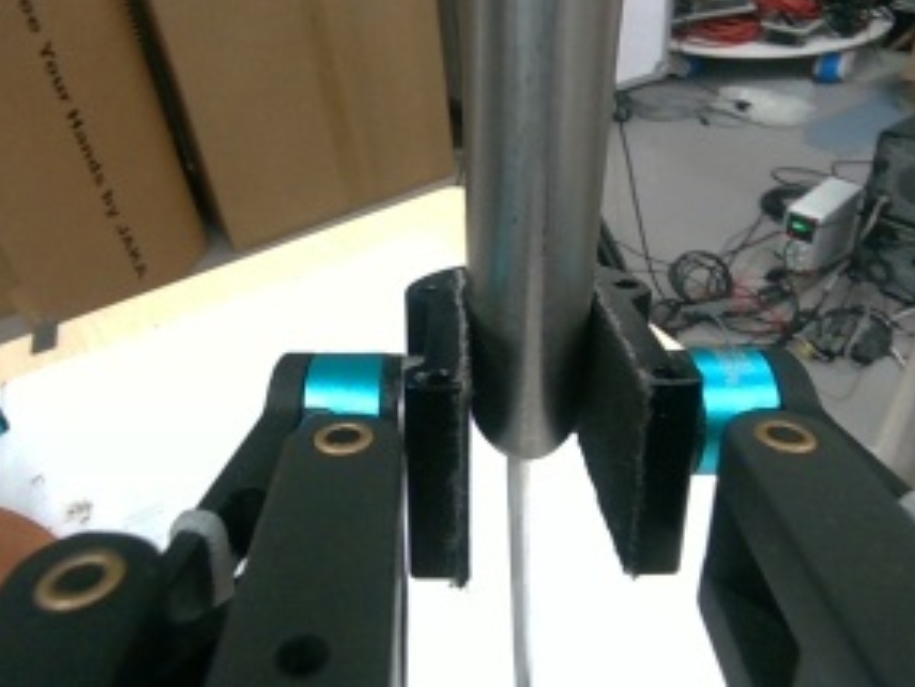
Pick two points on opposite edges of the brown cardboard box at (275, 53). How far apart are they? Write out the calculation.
Real size ≈ 73.5 cm
Endpoints: (178, 85), (434, 1)
Apparent size = √((434 − 178)² + (85 − 1)²) = 269 px
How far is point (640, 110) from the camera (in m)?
2.517
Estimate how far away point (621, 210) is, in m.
1.982
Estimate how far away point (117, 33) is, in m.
1.580
